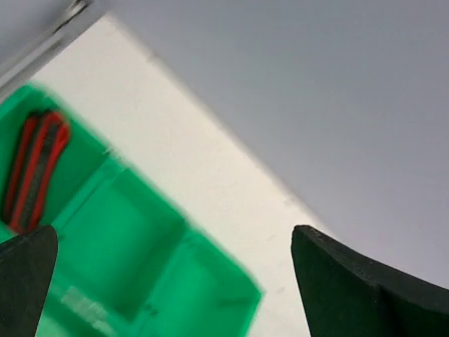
Query: Tell me the gap between the fingertips and the green container tray located at x=148, y=312.
Result: 26.3 cm.
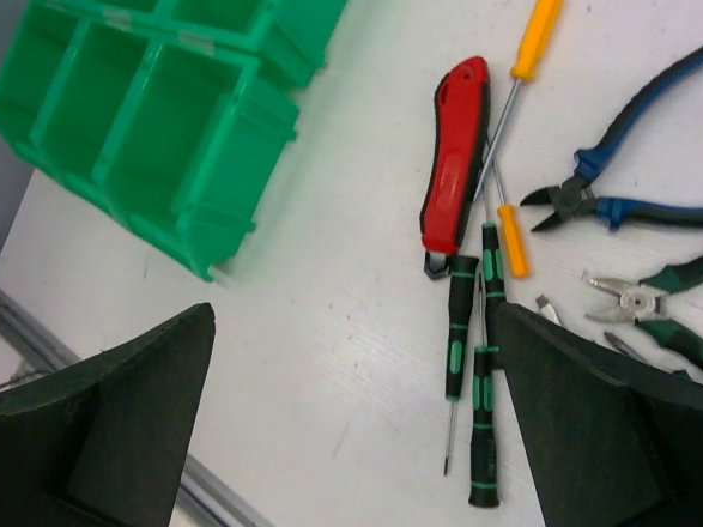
Query: Tell me the gap between the fingertips and the yellow screwdriver.
Result: 28.6 cm.
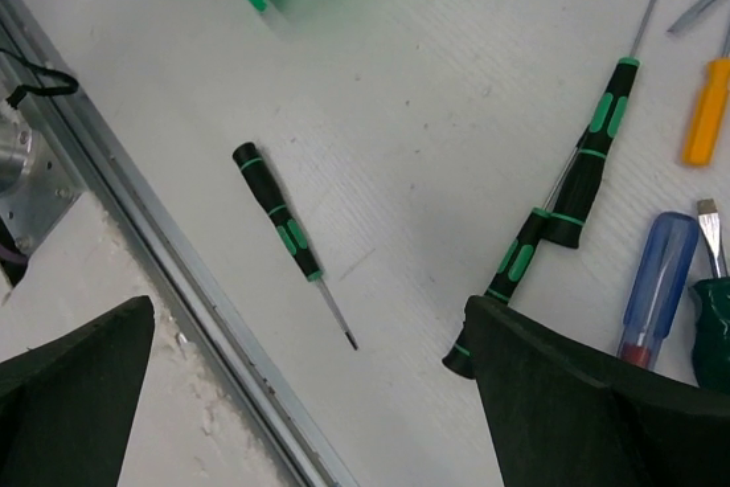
Query: Tell me the gap between the fingertips and the thicker black-and-green handle located at x=249, y=160.
Result: 20.4 cm.
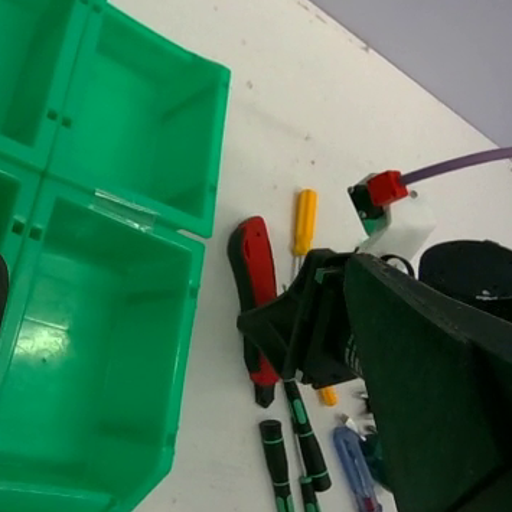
Query: Tell me the gap between the fingertips and the red-and-black tool handle located at x=247, y=248.
Result: 33.6 cm.
